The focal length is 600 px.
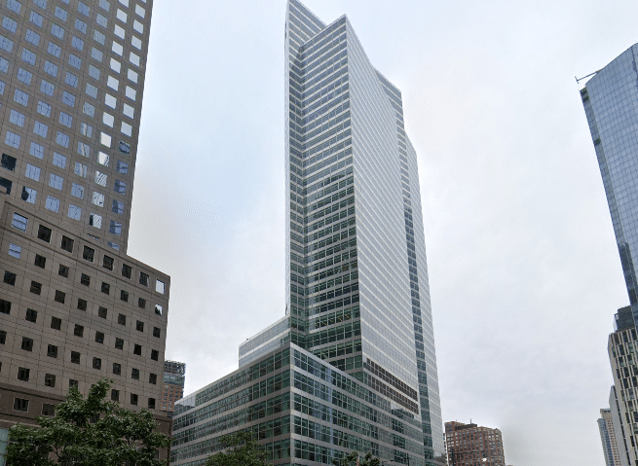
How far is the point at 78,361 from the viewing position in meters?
72.7

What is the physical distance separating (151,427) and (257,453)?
58.2 ft

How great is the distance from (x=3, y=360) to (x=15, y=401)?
4.64 m

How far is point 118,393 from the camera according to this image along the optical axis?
250ft

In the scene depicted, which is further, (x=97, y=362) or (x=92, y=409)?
(x=97, y=362)

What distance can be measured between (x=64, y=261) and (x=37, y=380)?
1544 cm

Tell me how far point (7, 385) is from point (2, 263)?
14.0 m

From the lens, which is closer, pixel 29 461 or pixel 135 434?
pixel 29 461

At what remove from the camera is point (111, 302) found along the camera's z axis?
7958cm

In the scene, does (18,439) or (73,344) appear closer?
(18,439)

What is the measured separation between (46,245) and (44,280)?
4.61m

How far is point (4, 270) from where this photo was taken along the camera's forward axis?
68333mm

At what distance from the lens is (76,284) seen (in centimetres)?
7575

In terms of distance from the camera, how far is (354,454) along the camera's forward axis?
260 feet

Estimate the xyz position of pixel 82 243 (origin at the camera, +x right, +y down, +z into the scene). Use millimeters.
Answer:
(-31321, 1424, 78719)

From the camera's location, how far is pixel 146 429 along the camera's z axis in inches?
1984

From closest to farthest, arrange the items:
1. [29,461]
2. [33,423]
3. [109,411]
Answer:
1. [29,461]
2. [109,411]
3. [33,423]

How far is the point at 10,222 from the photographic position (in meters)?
70.7

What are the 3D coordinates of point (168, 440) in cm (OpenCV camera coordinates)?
(-1313, 1803, 5168)

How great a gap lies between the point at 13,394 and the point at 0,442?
5.05 m

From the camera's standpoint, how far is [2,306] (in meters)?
66.7

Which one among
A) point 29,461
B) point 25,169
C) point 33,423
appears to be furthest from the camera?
point 25,169

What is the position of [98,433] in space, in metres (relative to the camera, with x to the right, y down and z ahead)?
(-16.36, 14.91, 44.13)
